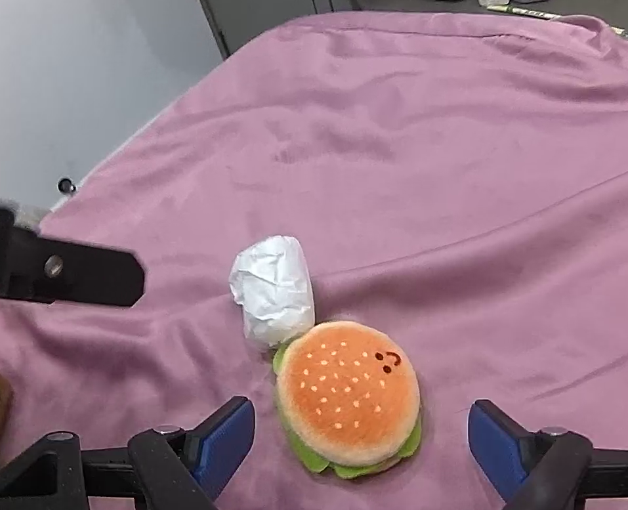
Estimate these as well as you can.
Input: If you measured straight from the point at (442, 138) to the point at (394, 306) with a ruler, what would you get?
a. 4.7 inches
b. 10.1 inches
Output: a
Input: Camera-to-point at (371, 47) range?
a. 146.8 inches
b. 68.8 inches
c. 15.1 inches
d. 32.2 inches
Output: c
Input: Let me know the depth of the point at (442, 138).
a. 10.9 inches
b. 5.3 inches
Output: a
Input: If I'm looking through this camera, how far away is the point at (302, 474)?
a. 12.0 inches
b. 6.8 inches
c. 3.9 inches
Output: b
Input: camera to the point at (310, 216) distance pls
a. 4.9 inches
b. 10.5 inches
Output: b
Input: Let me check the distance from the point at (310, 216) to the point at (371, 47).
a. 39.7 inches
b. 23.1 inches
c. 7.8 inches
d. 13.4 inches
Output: c
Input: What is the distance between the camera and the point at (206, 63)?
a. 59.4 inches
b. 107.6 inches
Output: a
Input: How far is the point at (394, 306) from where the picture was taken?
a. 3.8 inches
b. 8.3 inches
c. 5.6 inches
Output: b
